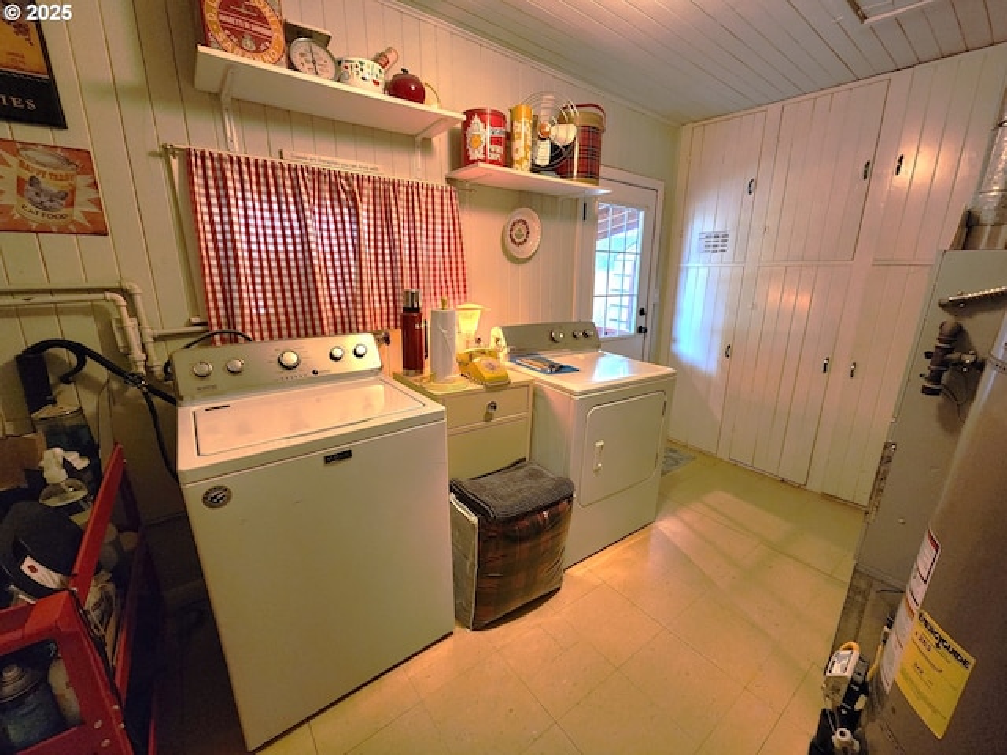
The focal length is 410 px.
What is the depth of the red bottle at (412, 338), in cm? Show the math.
Endpoints: (414, 289), (413, 376)
Physical size ≈ 38.7 cm
Size in pixels = √((414 - 413)² + (376 - 289)²) = 87 px
Depth = focal length · physical size / size in pixels = 410 · 38.7 / 87 = 182.4 cm
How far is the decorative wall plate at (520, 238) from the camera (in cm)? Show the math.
Endpoints: (522, 207), (522, 262)
Physical size ≈ 32.5 cm
Size in pixels = 262 - 207 = 55 px
Depth = focal length · physical size / size in pixels = 410 · 32.5 / 55 = 242.3 cm
